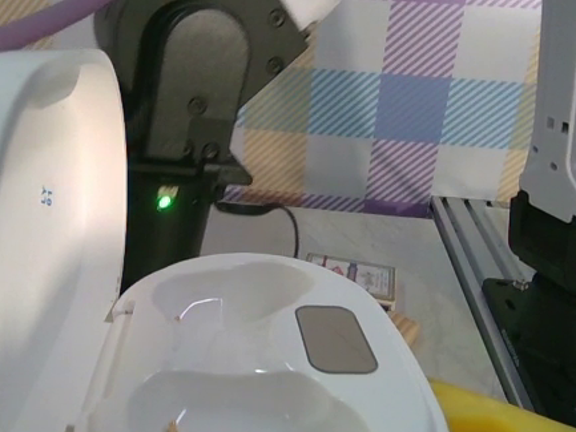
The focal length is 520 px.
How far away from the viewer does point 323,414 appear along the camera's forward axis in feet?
0.19

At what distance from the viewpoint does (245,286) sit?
3.16 inches

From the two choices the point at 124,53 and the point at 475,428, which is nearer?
the point at 475,428

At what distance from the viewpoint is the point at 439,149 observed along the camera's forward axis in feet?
2.33

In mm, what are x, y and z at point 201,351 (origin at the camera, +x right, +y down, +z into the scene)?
(-11, 17, 66)

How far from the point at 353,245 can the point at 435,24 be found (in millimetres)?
293

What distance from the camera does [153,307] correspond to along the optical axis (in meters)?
0.07

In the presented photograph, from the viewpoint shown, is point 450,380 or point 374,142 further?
point 374,142

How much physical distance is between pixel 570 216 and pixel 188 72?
0.30 m

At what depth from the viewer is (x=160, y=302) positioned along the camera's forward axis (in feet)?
0.25

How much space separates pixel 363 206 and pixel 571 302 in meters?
0.38

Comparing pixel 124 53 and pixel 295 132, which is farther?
pixel 295 132

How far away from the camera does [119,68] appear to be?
173 millimetres

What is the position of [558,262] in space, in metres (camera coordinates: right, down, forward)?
(0.191, 0.033, 0.382)

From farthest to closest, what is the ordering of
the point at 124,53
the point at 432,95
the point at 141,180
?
the point at 432,95, the point at 141,180, the point at 124,53

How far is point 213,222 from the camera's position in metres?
0.62

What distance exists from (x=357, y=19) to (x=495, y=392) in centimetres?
45.2

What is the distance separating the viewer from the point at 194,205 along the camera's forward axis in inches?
8.37

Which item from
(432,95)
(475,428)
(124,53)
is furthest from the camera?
(432,95)

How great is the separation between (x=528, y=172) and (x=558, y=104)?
0.06 m

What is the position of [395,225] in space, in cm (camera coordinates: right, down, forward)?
(13.1, 1.1, 64.8)

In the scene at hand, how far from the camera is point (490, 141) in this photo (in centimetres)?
70.2
